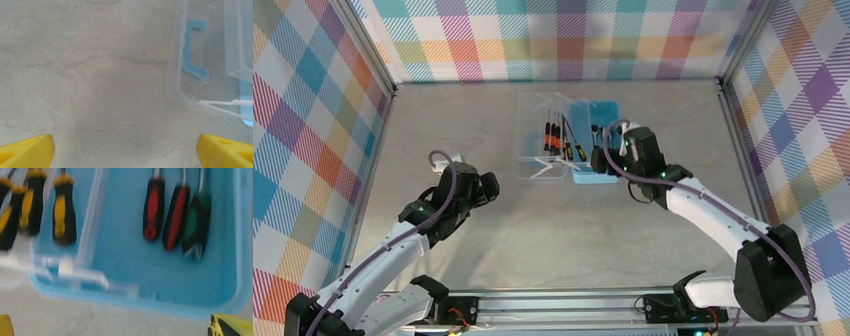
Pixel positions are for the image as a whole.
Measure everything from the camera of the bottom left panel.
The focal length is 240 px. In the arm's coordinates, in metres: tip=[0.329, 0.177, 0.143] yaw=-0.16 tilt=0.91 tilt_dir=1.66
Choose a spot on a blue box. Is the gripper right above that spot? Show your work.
Blue box: at (115, 182)
Spot straight below the gripper: (155, 334)
Offset right in the picture: about -0.030 m
Offset up in the picture: about 0.163 m
Picture right, in the arm's axes = (cos(yaw), sin(yaw)) = (cos(-0.16), sin(-0.16)) = (0.987, -0.159)
Picture up, in the arm's axes = (-sin(yaw), cos(yaw)) = (0.159, 0.987)
Move = offset right * picture right + offset up * picture up = -0.030 * (0.987, -0.159) + 0.163 * (0.159, 0.987) = (-0.004, 0.166) m
Target = tip + move = (0.329, 0.177) + (-0.004, 0.166) = (0.325, 0.343) m
Distance to move = sqrt((-0.004)^2 + 0.166^2) = 0.166 m
Lined up (within 0.02 m)? 0.166 >= 0.02, so no
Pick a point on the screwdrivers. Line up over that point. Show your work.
Screwdrivers: at (31, 206)
Spot straight below the gripper: (155, 334)
Offset right in the picture: about -0.077 m
Offset up in the picture: about 0.093 m
Picture right, in the arm's axes = (cos(yaw), sin(yaw)) = (cos(-0.16), sin(-0.16)) = (0.987, -0.159)
Picture up, in the arm's axes = (-sin(yaw), cos(yaw)) = (0.159, 0.987)
Move = offset right * picture right + offset up * picture up = -0.077 * (0.987, -0.159) + 0.093 * (0.159, 0.987) = (-0.061, 0.104) m
Target = tip + move = (0.329, 0.177) + (-0.061, 0.104) = (0.268, 0.281) m
Distance to move = sqrt((-0.061)^2 + 0.104^2) = 0.121 m
Lined up already (within 0.02 m)? 0.121 >= 0.02, so no
